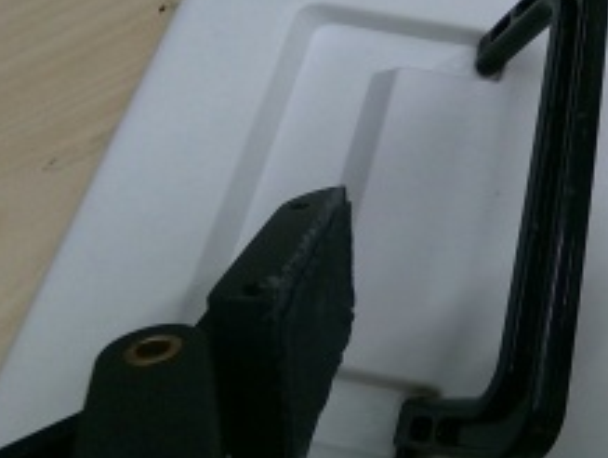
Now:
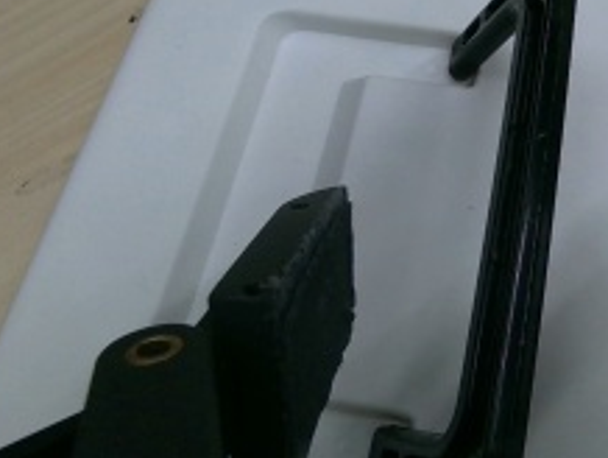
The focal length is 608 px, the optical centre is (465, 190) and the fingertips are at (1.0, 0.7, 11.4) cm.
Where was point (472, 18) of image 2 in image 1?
[500, 16]
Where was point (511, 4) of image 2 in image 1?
[545, 0]
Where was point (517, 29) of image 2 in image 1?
[552, 22]
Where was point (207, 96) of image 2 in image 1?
[242, 81]
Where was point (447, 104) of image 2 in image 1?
[475, 97]
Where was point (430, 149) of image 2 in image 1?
[459, 138]
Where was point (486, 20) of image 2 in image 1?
[517, 17]
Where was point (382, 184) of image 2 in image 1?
[413, 170]
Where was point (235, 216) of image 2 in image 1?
[266, 199]
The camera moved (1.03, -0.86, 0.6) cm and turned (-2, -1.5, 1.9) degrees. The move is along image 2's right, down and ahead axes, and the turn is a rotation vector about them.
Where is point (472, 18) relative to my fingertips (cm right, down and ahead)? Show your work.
Match in image 1: (500, 16)
Lens distortion: small
With the camera's turn undone = (500, 16) rotated by (2, 1.5, -1.9) degrees = (510, -9)
Shift in x = 510 - 472 = 38 px
Pixels from centre = 510 - 465 = 45 px
Depth = (focal length * move right - pixels from centre * move ahead) / shift = (608 * 1.03 - 45 * 0.6) / 38 = (626.24 - 27) / 38 = 599.24 / 38 = 15.8 cm
Right of the camera = (x - centre x) * depth / focal length = (472 - 465) * 15.8 / 608 = 0.2 cm
Down from the camera = (y - centre y) * depth / focal length = (18 - 190) * 15.8 / 608 = -4.5 cm
From the fingertips = (right, down, depth) - fingertips = (0.2, -4.5, 15.8) - (1.0, 0.7, 11.4) = (-0.8, -5.2, 4.4) cm
Between the fingers? no
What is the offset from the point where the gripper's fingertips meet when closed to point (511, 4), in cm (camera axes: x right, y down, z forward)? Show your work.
Match in image 1: (545, 0)
Lens distortion: small
With the camera's turn undone = (545, 0) rotated by (2, 1.5, -1.9) degrees = (555, -27)
Shift in x = 555 - 511 = 44 px
Pixels from centre = 555 - 465 = 90 px
Depth = (focal length * move right - pixels from centre * move ahead) / shift = (608 * 1.03 - 90 * 0.6) / 44 = (626.24 - 54) / 44 = 572.24 / 44 = 13.0 cm
Right of the camera = (x - centre x) * depth / focal length = (511 - 465) * 13.0 / 608 = 1.0 cm
Down from the camera = (y - centre y) * depth / focal length = (4 - 190) * 13.0 / 608 = -4.0 cm
From the fingertips = (right, down, depth) - fingertips = (1.0, -4.0, 13.0) - (1.0, 0.7, 11.4) = (0.0, -4.7, 1.6) cm
Between the fingers? no
